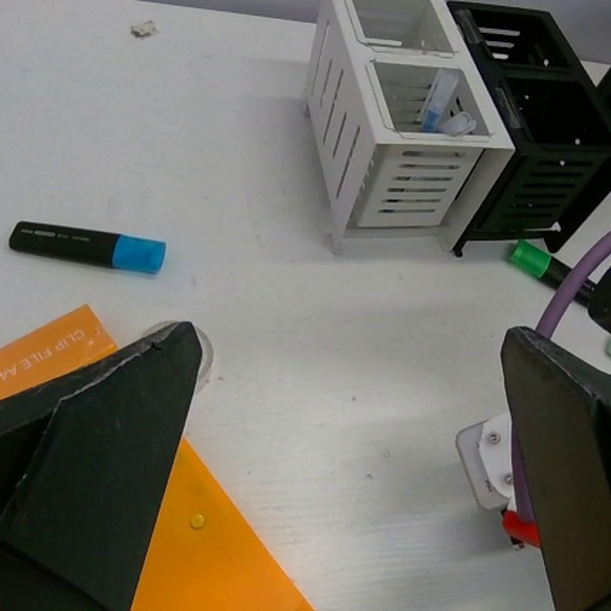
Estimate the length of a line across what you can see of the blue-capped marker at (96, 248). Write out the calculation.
True size ≈ 10.7 cm
Opposite edges: (11, 235), (163, 258)
Size in pixels = √((163 - 11)² + (258 - 235)²) = 154 px
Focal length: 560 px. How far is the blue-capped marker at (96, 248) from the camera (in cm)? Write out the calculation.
Depth = focal length × true size / size in pixels = 560 × 10.7 / 154 = 38.9 cm
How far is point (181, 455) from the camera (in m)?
0.347
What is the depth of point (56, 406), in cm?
8.7
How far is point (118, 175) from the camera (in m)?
0.462
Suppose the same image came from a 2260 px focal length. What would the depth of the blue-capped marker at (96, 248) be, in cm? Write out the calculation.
Depth = focal length × true size / size in pixels = 2260 × 10.7 / 154 = 157.0 cm
